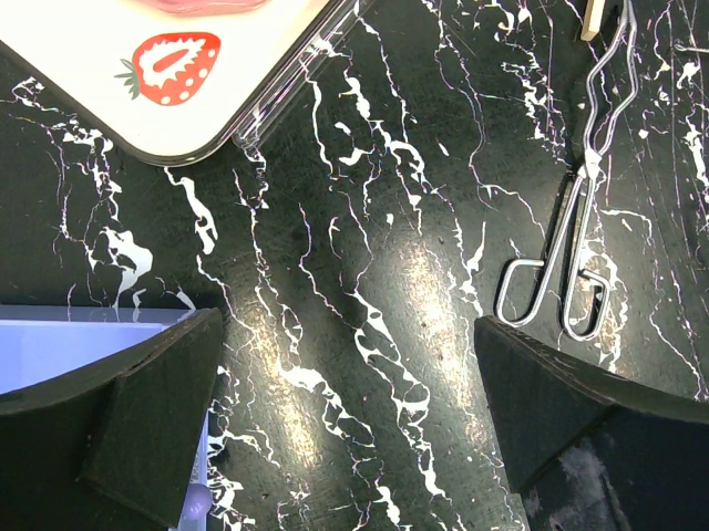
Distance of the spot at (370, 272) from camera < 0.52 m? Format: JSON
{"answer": true}
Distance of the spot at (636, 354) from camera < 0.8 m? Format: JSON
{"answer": true}
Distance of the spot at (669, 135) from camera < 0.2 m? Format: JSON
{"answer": false}
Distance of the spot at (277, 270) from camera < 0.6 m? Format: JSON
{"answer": true}
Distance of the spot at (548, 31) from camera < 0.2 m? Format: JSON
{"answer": false}
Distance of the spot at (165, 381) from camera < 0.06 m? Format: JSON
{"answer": false}
